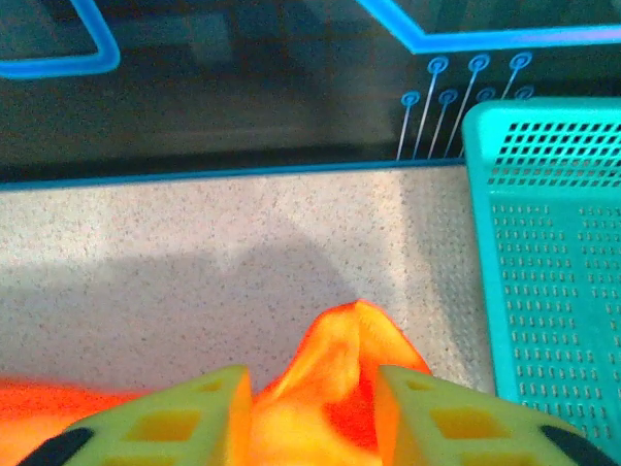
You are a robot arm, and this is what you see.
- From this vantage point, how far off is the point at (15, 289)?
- approx. 42.2 centimeters
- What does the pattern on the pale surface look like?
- Small, fine speckles
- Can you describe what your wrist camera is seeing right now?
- I'm looking down at a pale, speckled surface with a bright orange cloth bunched up at the bottom, between my yellowish gripper fingers. A teal plastic basket with small holes sits on the right. Along the top is a dark panel with glowing-looking blue lines and small circles on it.
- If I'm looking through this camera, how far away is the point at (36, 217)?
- approx. 46.2 centimeters
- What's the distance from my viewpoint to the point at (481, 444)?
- approx. 5.9 centimeters
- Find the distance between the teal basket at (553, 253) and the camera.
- approx. 40.5 centimeters
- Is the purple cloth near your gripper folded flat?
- The cloth is orange, and it's bunched up into a peak.
